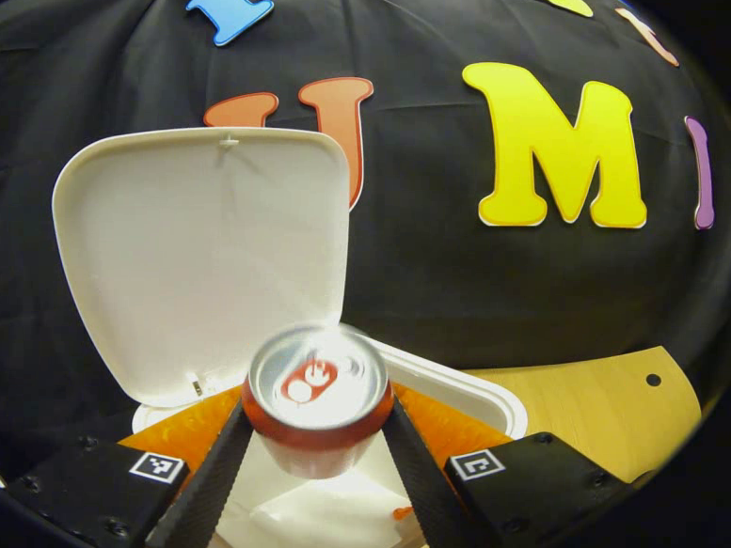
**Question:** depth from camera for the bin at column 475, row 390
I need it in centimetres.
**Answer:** 17.5 centimetres

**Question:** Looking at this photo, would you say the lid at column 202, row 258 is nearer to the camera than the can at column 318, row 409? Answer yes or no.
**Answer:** no

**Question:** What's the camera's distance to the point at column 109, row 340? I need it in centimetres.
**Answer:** 11.6 centimetres

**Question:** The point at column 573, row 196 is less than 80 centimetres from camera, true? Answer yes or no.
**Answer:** yes

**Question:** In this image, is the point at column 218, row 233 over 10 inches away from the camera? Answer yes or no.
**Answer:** no

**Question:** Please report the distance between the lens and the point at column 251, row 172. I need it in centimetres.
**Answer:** 15.4 centimetres

